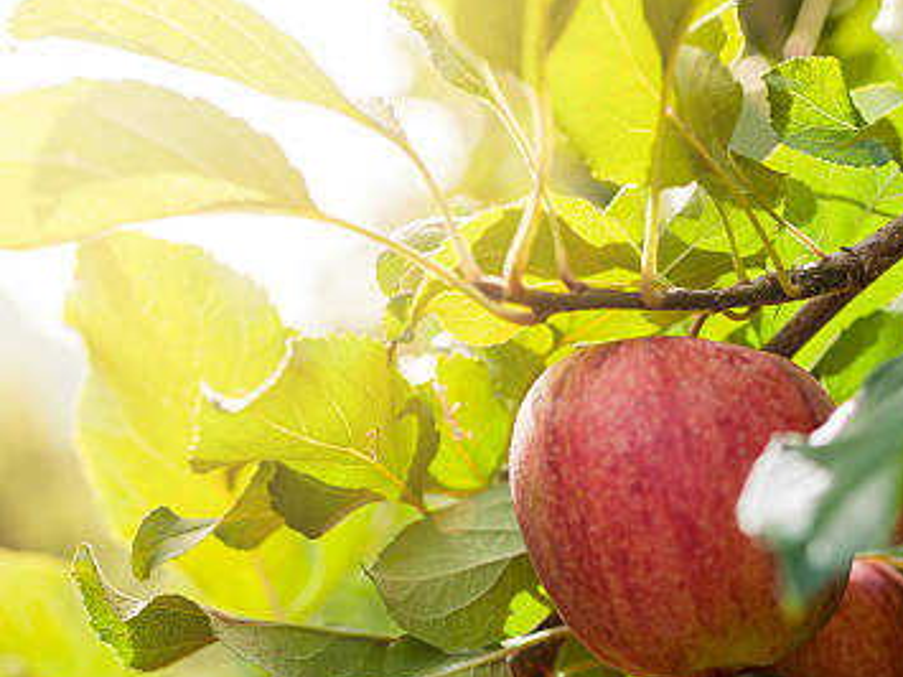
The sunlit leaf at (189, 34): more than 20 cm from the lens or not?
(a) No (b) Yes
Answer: (b) Yes
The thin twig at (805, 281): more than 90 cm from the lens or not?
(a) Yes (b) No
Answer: (b) No
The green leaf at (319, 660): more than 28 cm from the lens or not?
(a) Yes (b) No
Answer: (a) Yes
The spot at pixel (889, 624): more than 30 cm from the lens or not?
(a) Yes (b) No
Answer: (a) Yes
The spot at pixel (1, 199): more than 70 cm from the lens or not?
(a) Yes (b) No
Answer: (b) No
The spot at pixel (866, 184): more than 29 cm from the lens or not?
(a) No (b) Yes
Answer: (b) Yes
